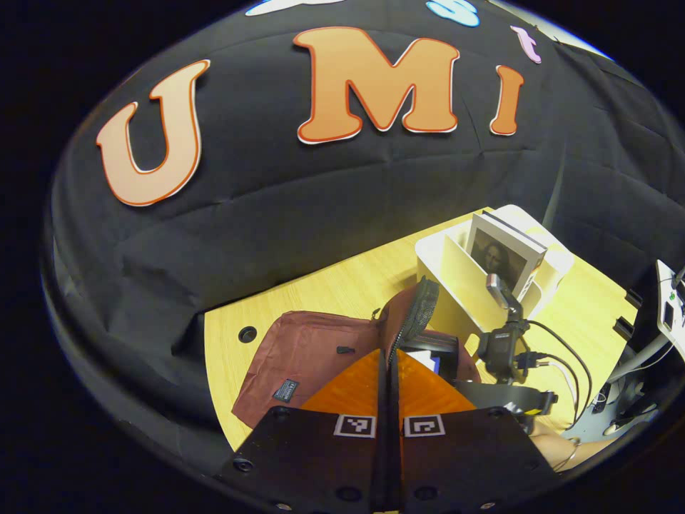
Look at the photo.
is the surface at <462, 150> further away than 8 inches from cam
yes
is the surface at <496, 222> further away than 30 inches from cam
no
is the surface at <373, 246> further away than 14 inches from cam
yes
